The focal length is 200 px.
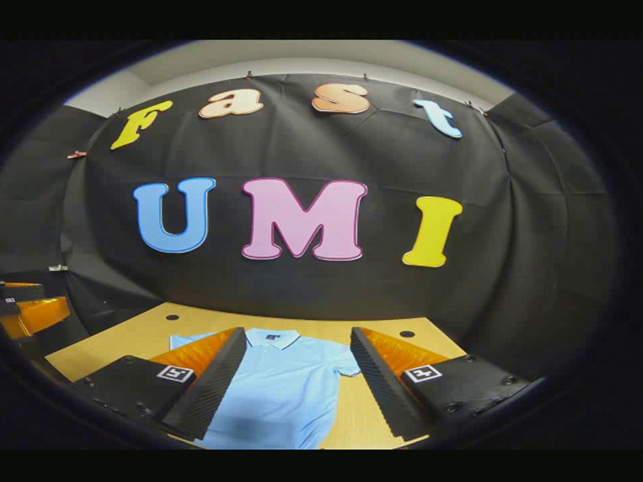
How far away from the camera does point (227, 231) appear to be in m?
0.581

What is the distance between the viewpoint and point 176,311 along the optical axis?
60.9cm

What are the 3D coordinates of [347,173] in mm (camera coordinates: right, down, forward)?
(81, -225, 556)

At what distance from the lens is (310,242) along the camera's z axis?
2.010 ft

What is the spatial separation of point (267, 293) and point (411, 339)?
0.559 m

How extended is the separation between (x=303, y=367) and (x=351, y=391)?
6.06 inches

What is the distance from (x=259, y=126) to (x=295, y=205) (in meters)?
0.316

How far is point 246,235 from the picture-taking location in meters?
0.591

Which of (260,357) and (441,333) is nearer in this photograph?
(260,357)

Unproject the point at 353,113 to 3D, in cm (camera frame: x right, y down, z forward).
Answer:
(11.7, -46.0, 49.9)

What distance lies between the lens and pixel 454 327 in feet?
2.425

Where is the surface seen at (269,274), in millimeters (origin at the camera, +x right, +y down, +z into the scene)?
(-167, 123, 636)

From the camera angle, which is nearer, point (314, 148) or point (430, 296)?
point (314, 148)

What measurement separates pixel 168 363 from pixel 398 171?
675 millimetres

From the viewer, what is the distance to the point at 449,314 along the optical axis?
743 millimetres

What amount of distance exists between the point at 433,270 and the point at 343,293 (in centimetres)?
35.9

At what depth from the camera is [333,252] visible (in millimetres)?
626

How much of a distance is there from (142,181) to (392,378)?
33.47 inches

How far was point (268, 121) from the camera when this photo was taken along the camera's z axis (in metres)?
0.493

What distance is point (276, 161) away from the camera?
532 millimetres

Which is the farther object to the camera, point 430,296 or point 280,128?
point 430,296
